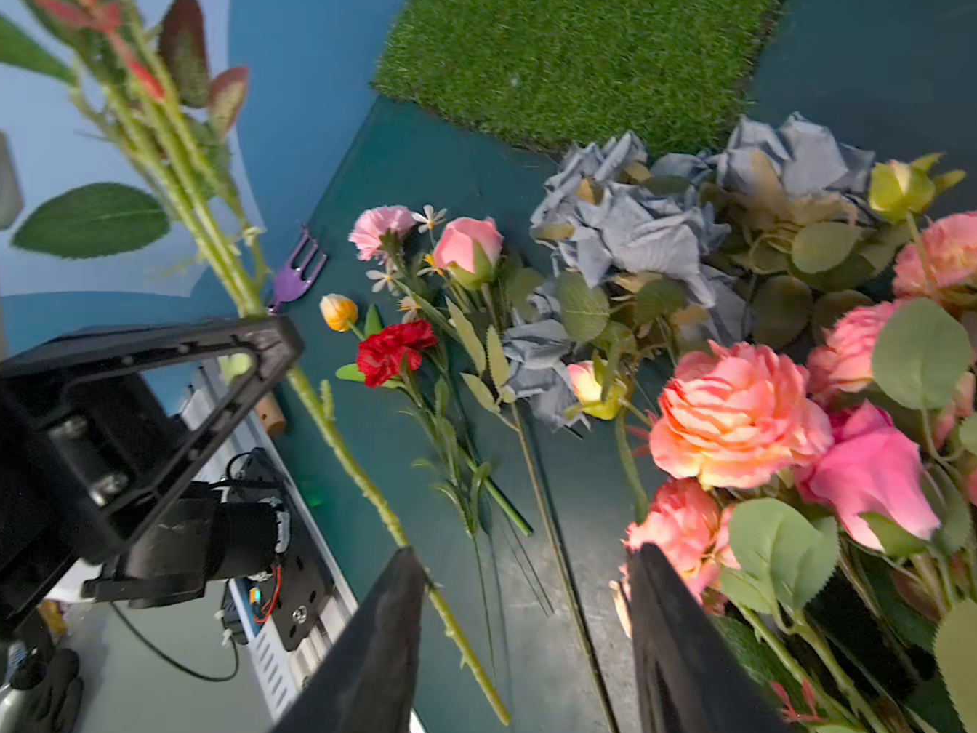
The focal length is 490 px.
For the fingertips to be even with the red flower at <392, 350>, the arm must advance 0.310 m.
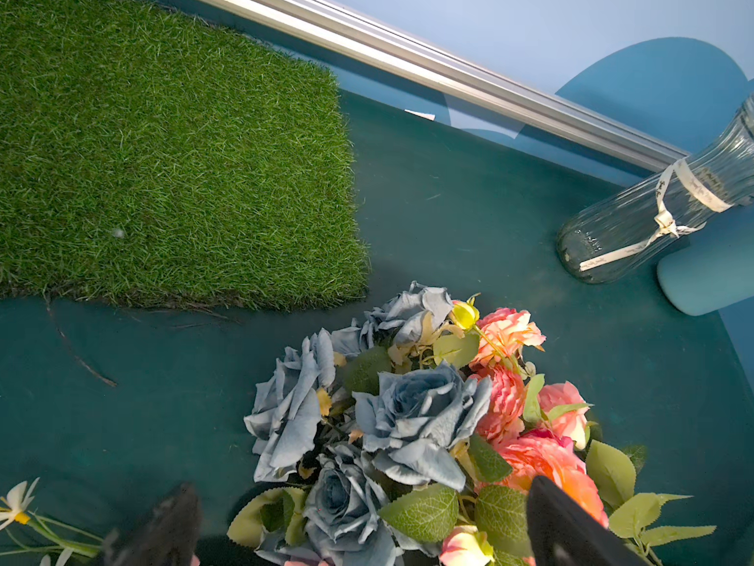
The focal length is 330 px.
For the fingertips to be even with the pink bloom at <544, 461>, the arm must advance 0.084 m.
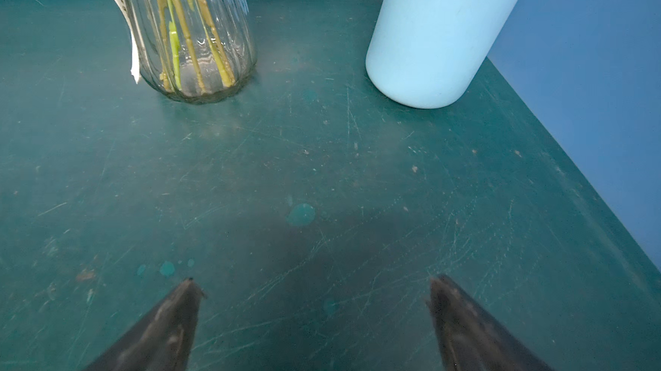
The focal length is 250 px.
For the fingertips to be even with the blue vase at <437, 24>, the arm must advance 0.151 m.
